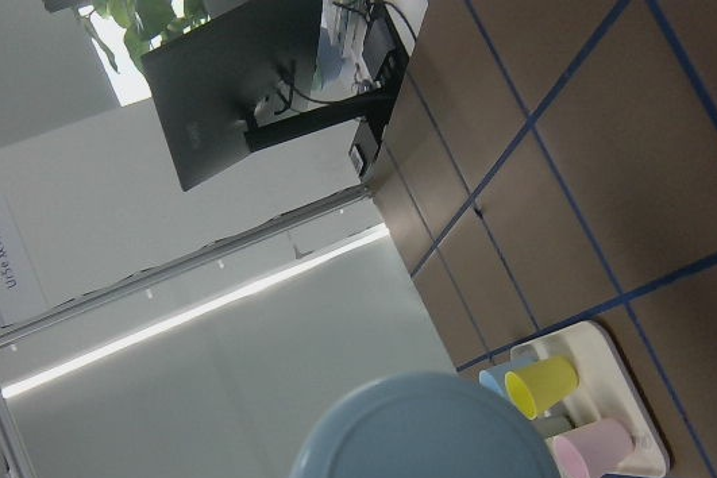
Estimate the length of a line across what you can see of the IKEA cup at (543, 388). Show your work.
Physical span ≈ 6.7 cm
Opposite edges: (532, 365), (553, 406)
Span in pixels = sqrt((553 - 532)^2 + (406 - 365)^2) = 46 px
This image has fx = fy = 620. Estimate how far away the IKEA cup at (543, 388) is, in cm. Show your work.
Distance = focal length * physical span / span in pixels = 620 * 6.7 / 46 = 90.3 cm
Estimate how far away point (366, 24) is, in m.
1.282
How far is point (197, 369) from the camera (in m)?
2.550
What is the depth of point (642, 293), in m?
0.704
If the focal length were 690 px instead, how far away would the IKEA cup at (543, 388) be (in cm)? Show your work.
Distance = focal length * physical span / span in pixels = 690 * 6.7 / 46 = 100.5 cm
